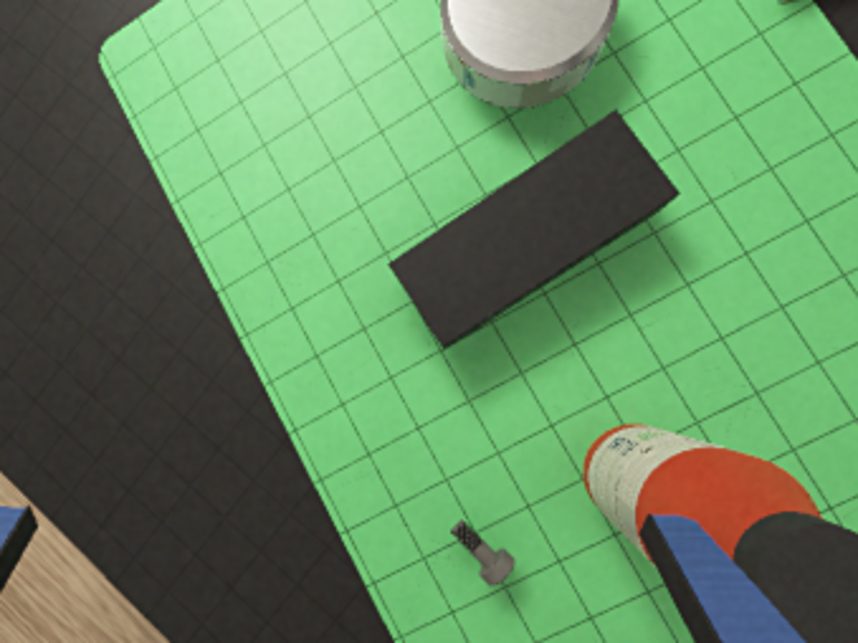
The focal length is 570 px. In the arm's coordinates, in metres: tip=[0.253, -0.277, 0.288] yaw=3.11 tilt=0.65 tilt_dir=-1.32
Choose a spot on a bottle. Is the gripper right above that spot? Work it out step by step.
Bottle: at (745, 520)
Going straight down, the gripper lands at: (425, 421)
Error right in the picture: about 0.096 m
Error up in the picture: about -0.012 m
Picture right, in the arm's axes = (cos(yaw), sin(yaw)) = (cos(3.11), sin(3.11)) = (-1.000, 0.032)
Picture up, in the arm's axes = (-sin(yaw), cos(yaw)) = (-0.032, -1.000)
Move = error right * picture right + error up * picture up = 0.096 * (-1.000, 0.032) + (-0.012) * (-0.032, -1.000) = (-0.096, 0.015) m
Goal = tip + move = (0.253, -0.277) + (-0.096, 0.015) = (0.157, -0.262) m
Length of the move = sqrt((-0.096)^2 + 0.015^2) = 0.097 m
Lined up (within 0.02 m)? 0.097 >= 0.02, so no
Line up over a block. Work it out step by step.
Block: at (532, 229)
Going straight down, the gripper lands at: (425, 421)
Error right in the picture: about 0.052 m
Error up in the picture: about 0.096 m
Picture right, in the arm's axes = (cos(yaw), sin(yaw)) = (cos(3.11), sin(3.11)) = (-1.000, 0.032)
Picture up, in the arm's axes = (-sin(yaw), cos(yaw)) = (-0.032, -1.000)
Move = error right * picture right + error up * picture up = 0.052 * (-1.000, 0.032) + 0.096 * (-0.032, -1.000) = (-0.055, -0.094) m
Goal = tip + move = (0.253, -0.277) + (-0.055, -0.094) = (0.198, -0.371) m
Length of the move = sqrt((-0.055)^2 + (-0.094)^2) = 0.109 m
Already lined up (within 0.02 m)? 0.109 >= 0.02, so no
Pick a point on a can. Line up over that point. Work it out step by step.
Can: at (527, 11)
Going straight down, the gripper lands at: (425, 421)
Error right in the picture: about 0.049 m
Error up in the picture: about 0.202 m
Picture right, in the arm's axes = (cos(yaw), sin(yaw)) = (cos(3.11), sin(3.11)) = (-1.000, 0.032)
Picture up, in the arm's axes = (-sin(yaw), cos(yaw)) = (-0.032, -1.000)
Move = error right * picture right + error up * picture up = 0.049 * (-1.000, 0.032) + 0.202 * (-0.032, -1.000) = (-0.055, -0.200) m
Goal = tip + move = (0.253, -0.277) + (-0.055, -0.200) = (0.198, -0.477) m
Length of the move = sqrt((-0.055)^2 + (-0.200)^2) = 0.207 m
Already lined up (within 0.02 m)? 0.207 >= 0.02, so no
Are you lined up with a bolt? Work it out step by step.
Bolt: at (492, 558)
Going straight down, the gripper lands at: (425, 421)
Error right in the picture: about 0.035 m
Error up in the picture: about -0.066 m
Picture right, in the arm's axes = (cos(yaw), sin(yaw)) = (cos(3.11), sin(3.11)) = (-1.000, 0.032)
Picture up, in the arm's axes = (-sin(yaw), cos(yaw)) = (-0.032, -1.000)
Move = error right * picture right + error up * picture up = 0.035 * (-1.000, 0.032) + (-0.066) * (-0.032, -1.000) = (-0.033, 0.067) m
Goal = tip + move = (0.253, -0.277) + (-0.033, 0.067) = (0.220, -0.210) m
Length of the move = sqrt((-0.033)^2 + 0.067^2) = 0.075 m
Lined up (within 0.02 m)? 0.075 >= 0.02, so no
